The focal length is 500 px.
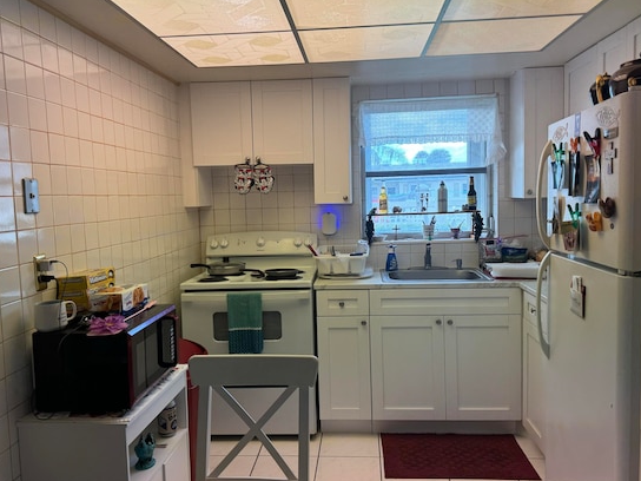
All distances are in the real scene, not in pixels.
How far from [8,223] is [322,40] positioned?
1.56 metres

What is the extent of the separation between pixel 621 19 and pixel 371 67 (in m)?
1.24

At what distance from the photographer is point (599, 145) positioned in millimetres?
1555

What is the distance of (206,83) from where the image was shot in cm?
316

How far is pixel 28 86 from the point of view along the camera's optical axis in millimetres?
1722

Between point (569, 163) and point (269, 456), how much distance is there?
2.14 m

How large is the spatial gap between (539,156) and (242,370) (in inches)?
91.0

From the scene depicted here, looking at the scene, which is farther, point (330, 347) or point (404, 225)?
point (404, 225)

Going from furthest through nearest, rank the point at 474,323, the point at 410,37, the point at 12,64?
the point at 474,323, the point at 410,37, the point at 12,64

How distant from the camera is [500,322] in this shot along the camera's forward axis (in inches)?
113

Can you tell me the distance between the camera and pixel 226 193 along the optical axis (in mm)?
3522

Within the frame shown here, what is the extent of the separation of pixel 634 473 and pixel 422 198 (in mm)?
2346

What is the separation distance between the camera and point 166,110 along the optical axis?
2.98 metres

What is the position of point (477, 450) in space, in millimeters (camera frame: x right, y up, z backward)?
(879, -1176, -2802)

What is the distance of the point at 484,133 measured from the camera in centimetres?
338

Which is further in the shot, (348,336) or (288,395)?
(348,336)

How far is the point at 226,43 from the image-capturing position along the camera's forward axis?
238 cm

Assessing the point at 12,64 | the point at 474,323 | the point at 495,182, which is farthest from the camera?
the point at 495,182

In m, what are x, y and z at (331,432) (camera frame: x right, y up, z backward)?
(0.07, -1.17, -3.04)

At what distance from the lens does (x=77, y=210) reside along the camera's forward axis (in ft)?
6.53

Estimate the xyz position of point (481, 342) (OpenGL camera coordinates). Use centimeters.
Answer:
(93, -59, -289)

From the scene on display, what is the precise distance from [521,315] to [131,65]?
98.6 inches
